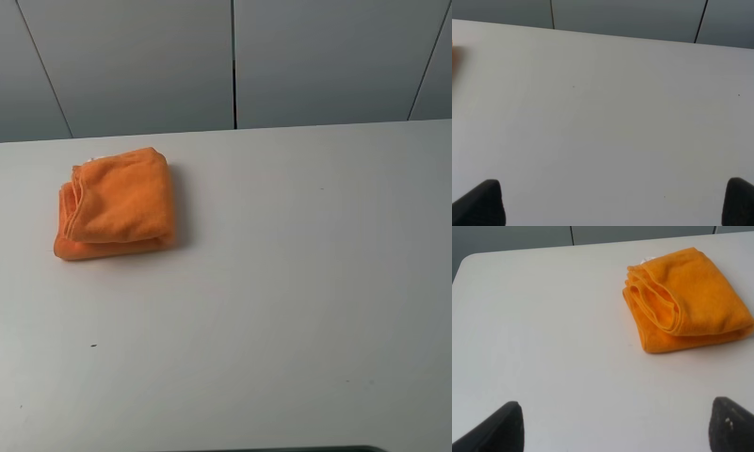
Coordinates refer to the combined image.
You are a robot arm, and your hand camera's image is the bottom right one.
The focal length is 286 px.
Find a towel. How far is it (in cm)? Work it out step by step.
Pixel: (688, 298)
Edges: (633, 318), (732, 287)
Span in the image = √((732 − 633)² + (318 − 287)²) = 104 px
True span ≈ 16.6 cm
Distance = focal length × true span / span in the image = 286 × 16.6 / 104 = 45.7 cm
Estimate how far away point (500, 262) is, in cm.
63.2
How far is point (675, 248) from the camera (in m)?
0.65
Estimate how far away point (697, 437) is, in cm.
37.6
